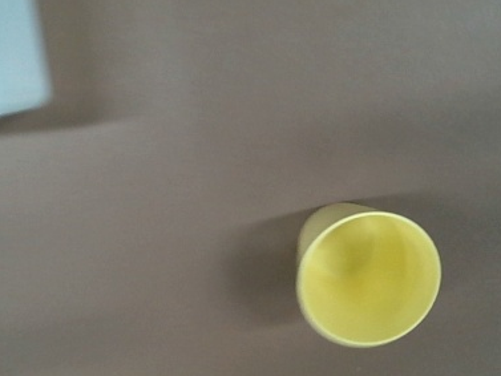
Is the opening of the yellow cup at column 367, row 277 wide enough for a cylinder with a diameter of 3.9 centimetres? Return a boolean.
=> True
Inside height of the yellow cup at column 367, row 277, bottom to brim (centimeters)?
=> 7.9 centimetres.
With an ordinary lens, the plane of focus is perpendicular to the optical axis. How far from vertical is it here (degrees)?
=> 81 deg.
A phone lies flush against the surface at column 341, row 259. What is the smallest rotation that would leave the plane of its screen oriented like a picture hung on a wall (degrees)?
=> 85 deg.
